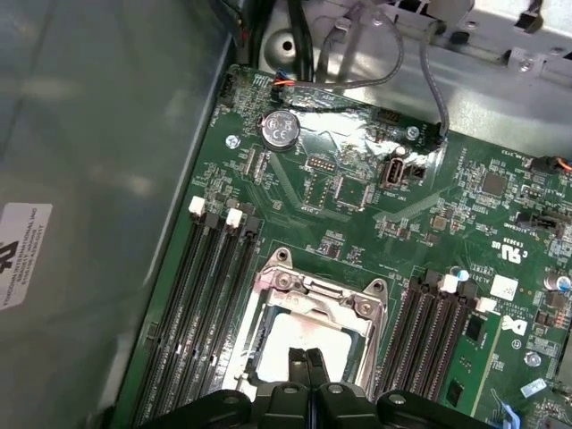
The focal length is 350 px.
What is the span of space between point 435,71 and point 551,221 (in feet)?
0.351

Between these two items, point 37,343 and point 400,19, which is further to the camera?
point 400,19

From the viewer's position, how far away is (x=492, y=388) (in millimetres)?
193

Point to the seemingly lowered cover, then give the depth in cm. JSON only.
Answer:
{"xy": [313, 290], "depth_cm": 19.1}

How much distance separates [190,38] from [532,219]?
192 millimetres

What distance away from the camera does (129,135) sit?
0.418ft

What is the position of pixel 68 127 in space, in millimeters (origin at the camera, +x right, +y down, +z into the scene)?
(-59, -25, 95)

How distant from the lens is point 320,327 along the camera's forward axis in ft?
0.615

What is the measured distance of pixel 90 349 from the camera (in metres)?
0.155

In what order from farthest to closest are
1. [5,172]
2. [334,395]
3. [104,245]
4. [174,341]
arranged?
1. [174,341]
2. [104,245]
3. [334,395]
4. [5,172]

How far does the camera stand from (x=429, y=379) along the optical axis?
7.48 inches

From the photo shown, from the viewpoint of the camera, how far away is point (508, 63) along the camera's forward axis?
0.211m

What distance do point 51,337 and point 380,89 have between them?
20.4cm

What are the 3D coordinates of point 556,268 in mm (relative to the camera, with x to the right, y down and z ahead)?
(150, 28, 194)

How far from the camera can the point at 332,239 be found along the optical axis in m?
0.197

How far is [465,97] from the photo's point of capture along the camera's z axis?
0.694 ft

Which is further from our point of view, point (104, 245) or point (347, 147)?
point (347, 147)

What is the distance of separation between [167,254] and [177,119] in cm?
7.6

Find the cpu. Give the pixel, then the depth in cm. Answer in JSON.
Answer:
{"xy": [304, 335], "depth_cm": 18.7}
